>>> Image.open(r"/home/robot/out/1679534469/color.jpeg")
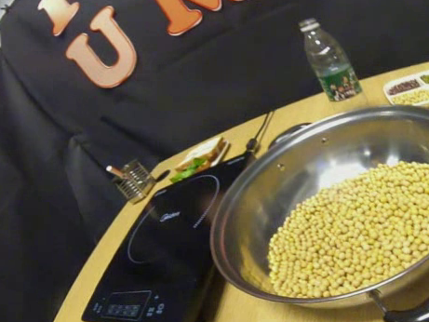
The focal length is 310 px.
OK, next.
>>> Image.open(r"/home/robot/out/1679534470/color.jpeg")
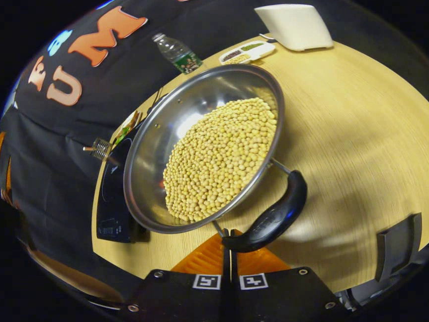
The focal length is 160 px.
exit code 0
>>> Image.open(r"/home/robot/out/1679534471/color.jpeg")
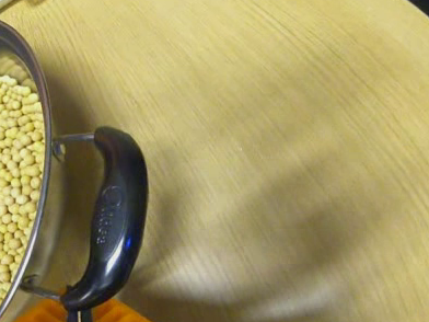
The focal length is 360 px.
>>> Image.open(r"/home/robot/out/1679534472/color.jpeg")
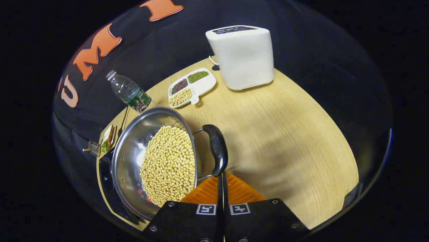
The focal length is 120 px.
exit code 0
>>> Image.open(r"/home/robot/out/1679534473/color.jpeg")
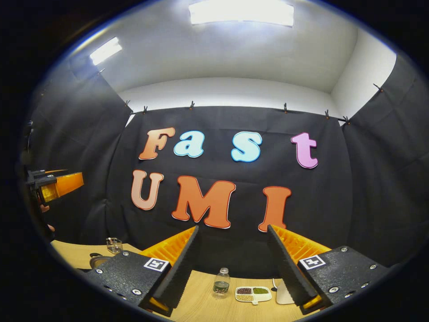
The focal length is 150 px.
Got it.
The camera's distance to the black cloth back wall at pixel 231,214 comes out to 681mm.
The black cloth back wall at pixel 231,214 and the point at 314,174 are 518mm apart.
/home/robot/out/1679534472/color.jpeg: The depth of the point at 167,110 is 207mm.
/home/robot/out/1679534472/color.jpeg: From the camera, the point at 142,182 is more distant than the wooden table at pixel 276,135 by 35mm.
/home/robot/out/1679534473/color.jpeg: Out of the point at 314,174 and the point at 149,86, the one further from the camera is the point at 149,86.
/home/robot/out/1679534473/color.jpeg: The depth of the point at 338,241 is 470mm.
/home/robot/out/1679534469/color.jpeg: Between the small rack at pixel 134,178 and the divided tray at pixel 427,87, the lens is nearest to the divided tray.
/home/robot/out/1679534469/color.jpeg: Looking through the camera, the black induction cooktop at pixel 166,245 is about 395mm away.
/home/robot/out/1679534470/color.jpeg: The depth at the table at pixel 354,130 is 128mm.
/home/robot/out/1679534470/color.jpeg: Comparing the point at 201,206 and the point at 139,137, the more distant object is the point at 139,137.
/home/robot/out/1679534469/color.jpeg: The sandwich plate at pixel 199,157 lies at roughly 664mm from the camera.
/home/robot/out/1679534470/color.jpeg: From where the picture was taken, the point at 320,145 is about 149mm away.
